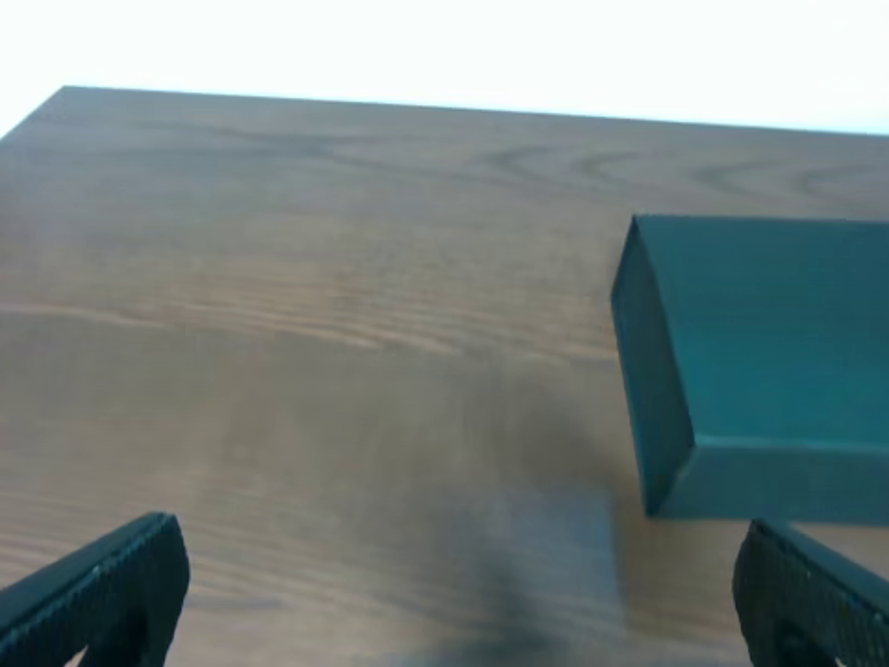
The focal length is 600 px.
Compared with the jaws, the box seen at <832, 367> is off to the right.
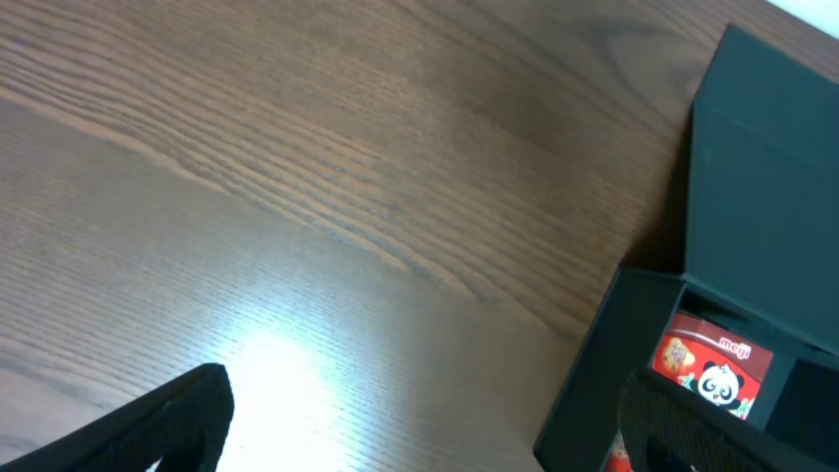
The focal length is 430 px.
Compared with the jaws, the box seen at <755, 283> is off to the right.
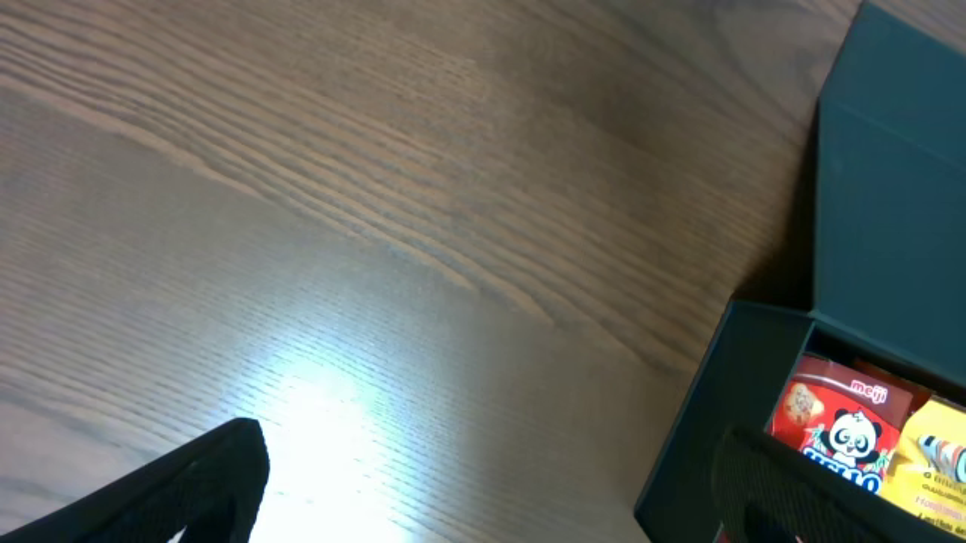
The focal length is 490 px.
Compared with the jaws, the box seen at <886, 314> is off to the right.
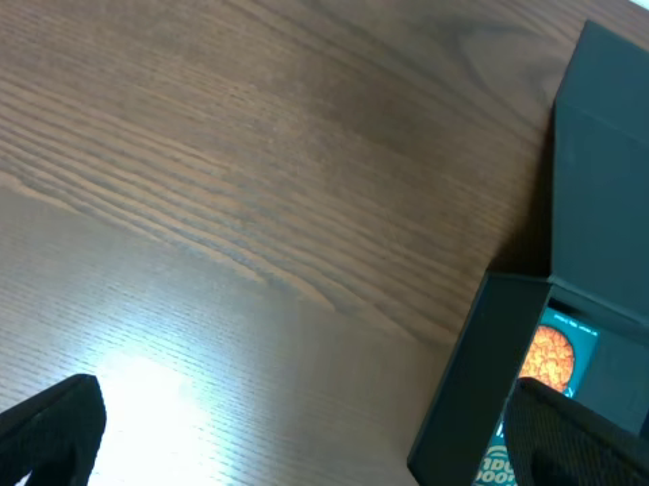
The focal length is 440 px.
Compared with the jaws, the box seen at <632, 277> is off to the right.
